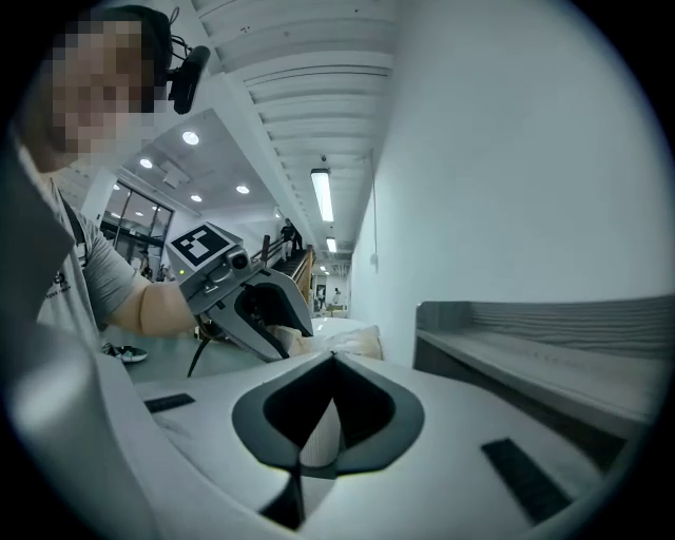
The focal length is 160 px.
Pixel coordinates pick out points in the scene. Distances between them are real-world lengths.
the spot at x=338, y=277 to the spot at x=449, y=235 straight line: 461.7 centimeters.
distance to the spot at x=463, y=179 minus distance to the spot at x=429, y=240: -18.1 centimeters.
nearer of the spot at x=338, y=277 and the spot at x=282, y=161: The spot at x=282, y=161.
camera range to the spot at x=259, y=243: 415.7 centimeters.
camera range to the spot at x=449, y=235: 36.4 centimeters.
